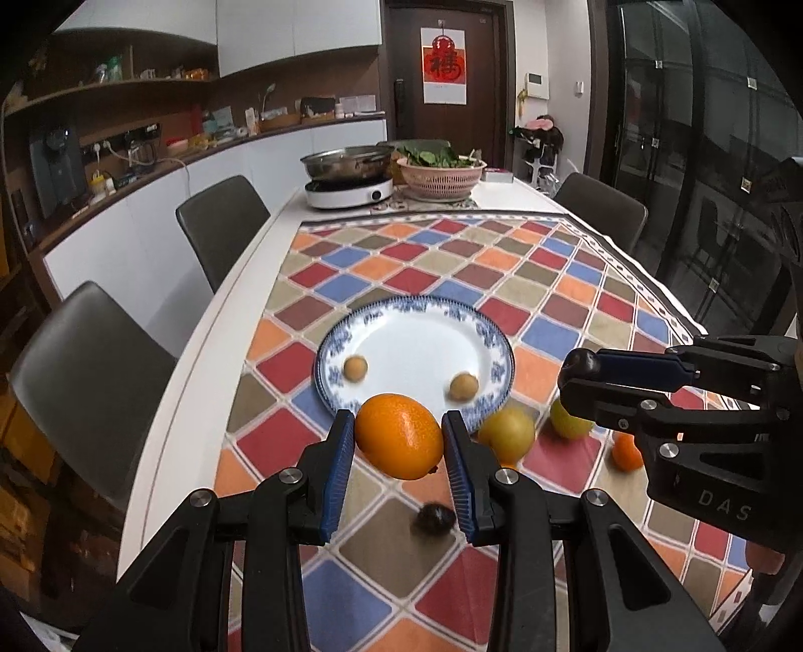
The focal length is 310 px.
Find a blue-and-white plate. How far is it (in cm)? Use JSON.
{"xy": [416, 346], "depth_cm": 36.2}
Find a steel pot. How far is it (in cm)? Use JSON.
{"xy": [349, 175], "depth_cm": 70.2}
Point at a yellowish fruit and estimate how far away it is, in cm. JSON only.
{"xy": [507, 434], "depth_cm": 22.7}
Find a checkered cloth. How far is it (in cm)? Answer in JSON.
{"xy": [451, 261], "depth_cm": 52.0}
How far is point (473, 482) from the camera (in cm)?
7.7
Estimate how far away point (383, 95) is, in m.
1.602
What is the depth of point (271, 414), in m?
0.299
